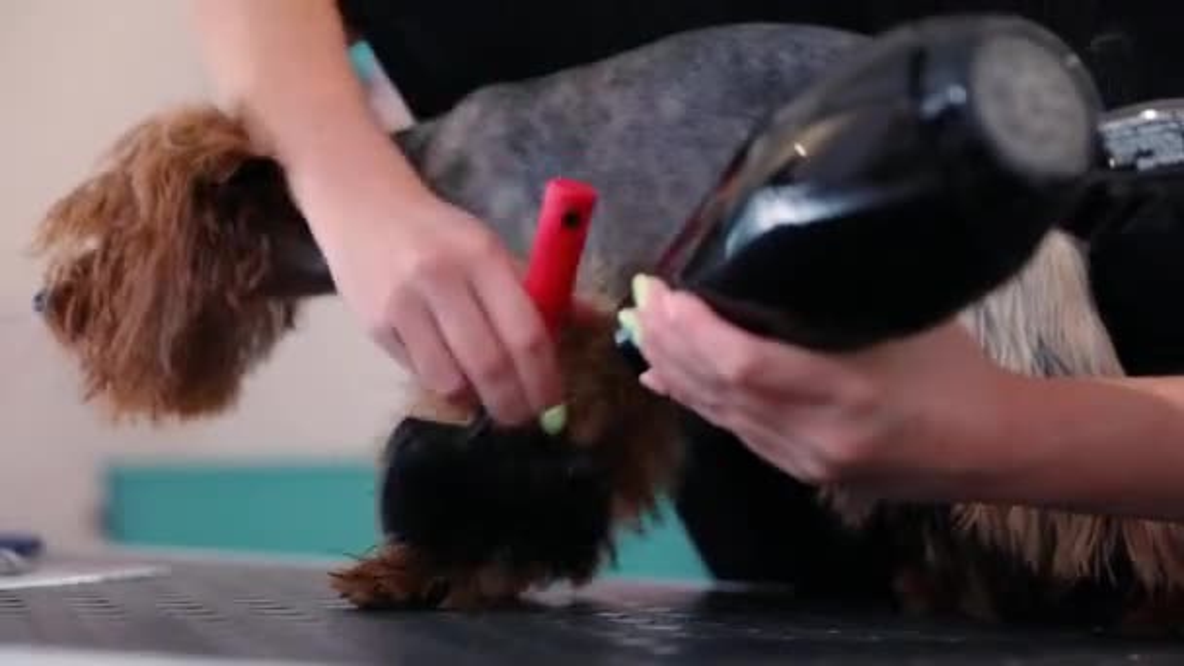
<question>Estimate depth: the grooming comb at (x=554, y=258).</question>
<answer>around 1.259 meters</answer>
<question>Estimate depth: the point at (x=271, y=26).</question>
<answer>around 1.482 meters</answer>
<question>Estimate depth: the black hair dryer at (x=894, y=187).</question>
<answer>around 0.991 meters</answer>
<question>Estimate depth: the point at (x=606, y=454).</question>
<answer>around 1.365 meters</answer>
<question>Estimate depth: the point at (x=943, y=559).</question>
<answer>around 1.433 meters</answer>
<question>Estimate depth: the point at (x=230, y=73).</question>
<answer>around 1.483 meters</answer>
